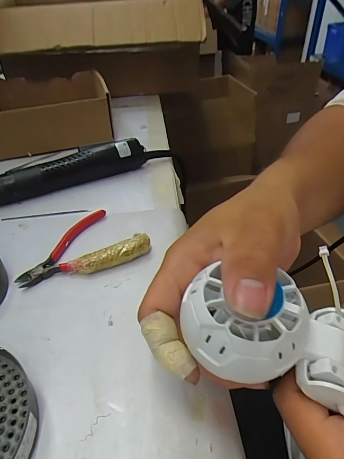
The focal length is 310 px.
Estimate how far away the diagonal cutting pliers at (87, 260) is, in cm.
30.6
